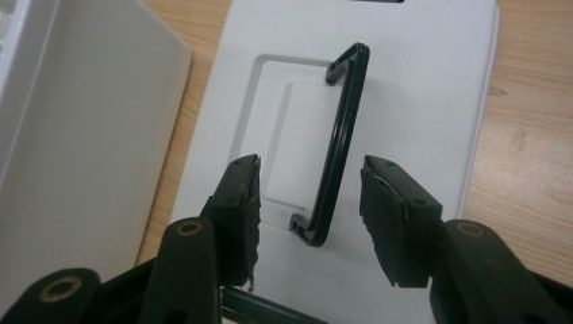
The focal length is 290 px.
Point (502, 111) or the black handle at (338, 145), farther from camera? point (502, 111)
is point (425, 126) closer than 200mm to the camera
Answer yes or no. Yes
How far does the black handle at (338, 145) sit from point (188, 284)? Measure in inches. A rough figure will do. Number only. 4
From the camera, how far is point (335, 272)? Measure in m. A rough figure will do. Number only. 0.17
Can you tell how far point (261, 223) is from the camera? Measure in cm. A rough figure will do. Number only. 19
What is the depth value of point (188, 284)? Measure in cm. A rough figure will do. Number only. 6
